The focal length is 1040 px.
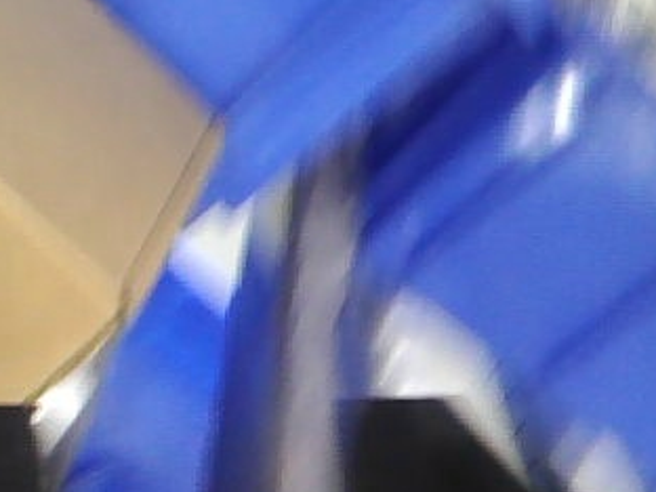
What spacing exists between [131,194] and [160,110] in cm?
6.4

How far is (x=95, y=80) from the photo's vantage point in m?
0.336

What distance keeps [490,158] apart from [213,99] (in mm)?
212

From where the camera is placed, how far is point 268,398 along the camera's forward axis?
15.38 inches

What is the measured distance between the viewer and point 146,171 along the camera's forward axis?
1.059 ft

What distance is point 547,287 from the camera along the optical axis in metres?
0.600

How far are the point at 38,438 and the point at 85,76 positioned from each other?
9.40 inches

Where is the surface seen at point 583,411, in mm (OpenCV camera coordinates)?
(145, 94, 634)

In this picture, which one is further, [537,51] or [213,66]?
[537,51]

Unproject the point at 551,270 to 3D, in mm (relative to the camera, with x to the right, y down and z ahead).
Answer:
(121, 13, 594)

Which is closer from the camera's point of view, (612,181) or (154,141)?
(154,141)

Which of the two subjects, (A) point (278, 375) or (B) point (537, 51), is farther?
(B) point (537, 51)

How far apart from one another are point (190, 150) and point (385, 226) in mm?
240

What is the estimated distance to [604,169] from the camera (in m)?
0.577

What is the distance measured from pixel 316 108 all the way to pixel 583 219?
0.769ft

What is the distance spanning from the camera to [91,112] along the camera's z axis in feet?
1.048

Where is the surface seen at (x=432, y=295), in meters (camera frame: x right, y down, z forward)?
(0.057, 0.027, 0.597)

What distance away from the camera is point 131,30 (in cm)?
38.5

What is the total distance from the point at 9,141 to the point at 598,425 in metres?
0.463

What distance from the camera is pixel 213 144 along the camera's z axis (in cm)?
37.8

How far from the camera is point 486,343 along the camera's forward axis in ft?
2.009
